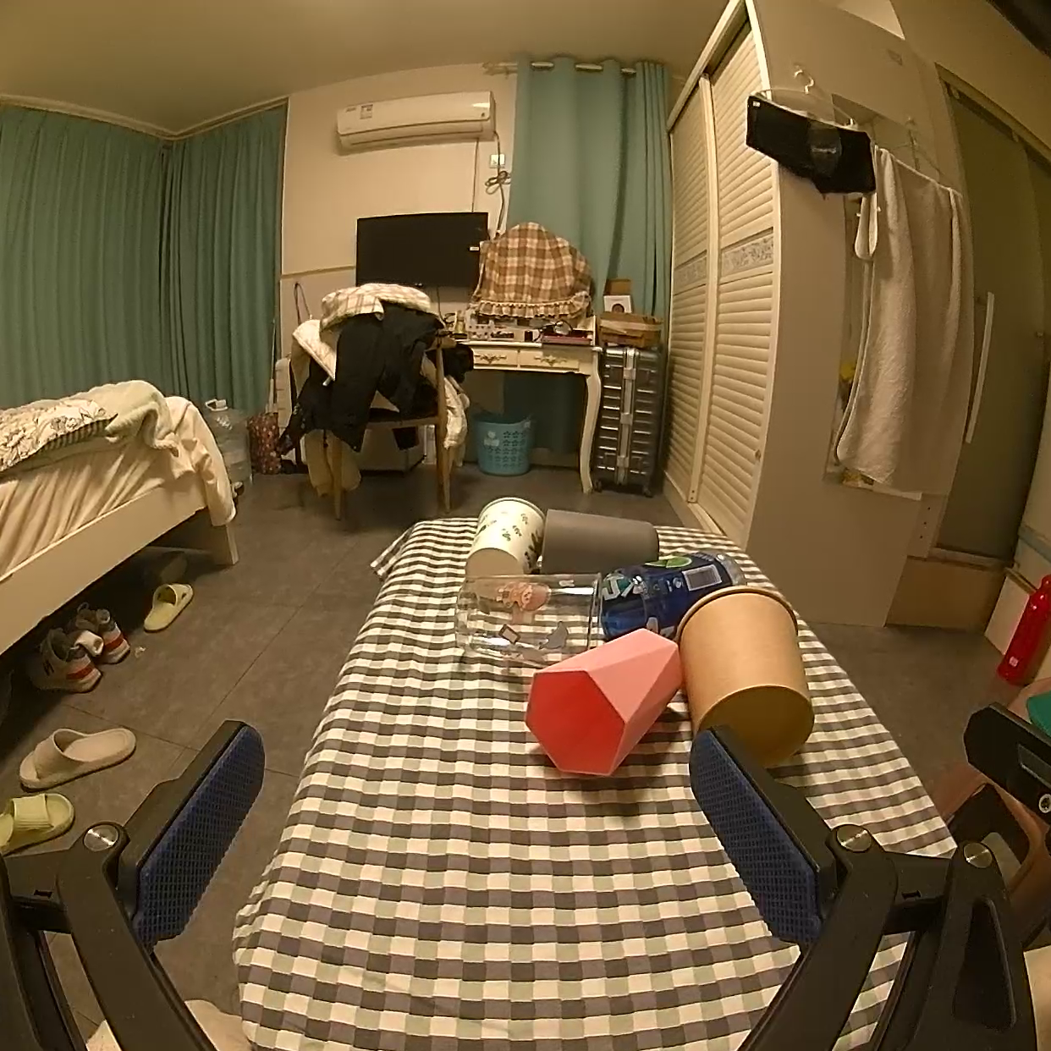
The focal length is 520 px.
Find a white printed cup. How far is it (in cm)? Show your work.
Position in the image: (505, 535)
Opposite edges: (474, 534), (541, 545)
Span in pixels = √((541 − 474)² + (545 − 534)²) = 68 px
True span ≈ 6.0 cm
Depth = focal length × true span / span in pixels = 520 × 6.0 / 68 = 45.9 cm
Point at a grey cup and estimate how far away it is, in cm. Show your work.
Position in the image: (599, 542)
Opposite edges: (542, 542), (658, 542)
Span in pixels = 658 − 542 = 116 px
True span ≈ 10.4 cm
Depth = focal length × true span / span in pixels = 520 × 10.4 / 116 = 46.6 cm
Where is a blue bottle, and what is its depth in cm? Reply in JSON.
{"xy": [673, 587], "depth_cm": 35.5}
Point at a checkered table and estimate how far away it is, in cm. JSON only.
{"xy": [494, 888], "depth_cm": 21.4}
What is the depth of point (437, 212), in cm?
235.6
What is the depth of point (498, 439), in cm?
260.7
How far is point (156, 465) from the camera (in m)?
1.245
